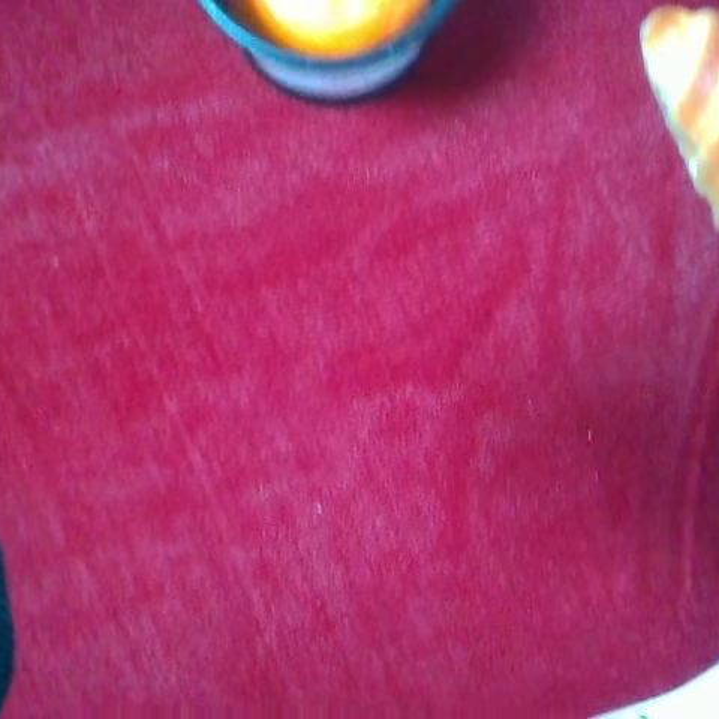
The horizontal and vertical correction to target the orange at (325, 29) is 1.2cm left and 5.9cm up.
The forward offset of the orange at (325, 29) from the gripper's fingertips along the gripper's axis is 22.9cm.
